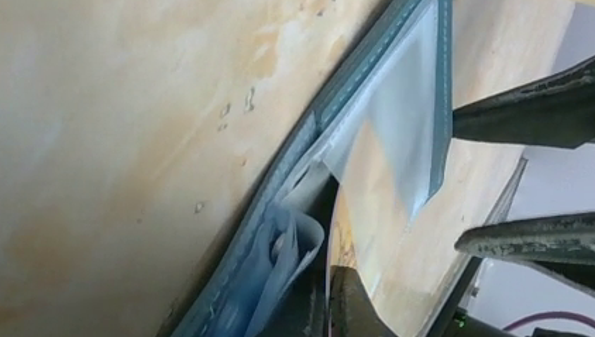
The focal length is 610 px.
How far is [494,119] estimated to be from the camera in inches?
7.81

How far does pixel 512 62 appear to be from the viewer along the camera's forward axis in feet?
1.132

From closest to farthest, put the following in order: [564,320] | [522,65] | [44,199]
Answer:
[44,199]
[522,65]
[564,320]

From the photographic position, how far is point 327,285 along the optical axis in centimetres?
12.7

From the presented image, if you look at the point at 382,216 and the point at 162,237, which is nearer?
the point at 162,237

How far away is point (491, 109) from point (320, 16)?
100 millimetres

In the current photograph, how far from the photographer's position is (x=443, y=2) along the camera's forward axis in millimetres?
155

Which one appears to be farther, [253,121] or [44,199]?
[253,121]

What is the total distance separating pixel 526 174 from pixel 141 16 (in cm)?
74.7

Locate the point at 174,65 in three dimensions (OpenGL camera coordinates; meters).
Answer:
(-0.016, 0.013, -0.082)

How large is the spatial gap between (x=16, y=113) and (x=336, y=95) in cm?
7.4

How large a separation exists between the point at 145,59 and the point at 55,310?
34 mm

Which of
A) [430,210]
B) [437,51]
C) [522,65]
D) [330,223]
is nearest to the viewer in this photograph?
[330,223]

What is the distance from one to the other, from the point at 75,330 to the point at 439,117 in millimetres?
136

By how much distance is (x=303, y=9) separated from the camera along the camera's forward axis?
0.107 metres

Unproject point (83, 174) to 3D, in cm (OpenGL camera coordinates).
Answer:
(-2.5, -0.1, -7.4)

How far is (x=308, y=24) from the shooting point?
11.0 cm

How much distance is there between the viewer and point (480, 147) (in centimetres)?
35.5

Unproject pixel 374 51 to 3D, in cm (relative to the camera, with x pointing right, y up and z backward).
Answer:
(1.7, 2.5, -13.4)

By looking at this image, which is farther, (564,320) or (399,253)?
(564,320)

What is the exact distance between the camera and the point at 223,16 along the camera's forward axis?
0.286ft

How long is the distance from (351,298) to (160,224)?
44 mm

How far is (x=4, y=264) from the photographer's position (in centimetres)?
6.8
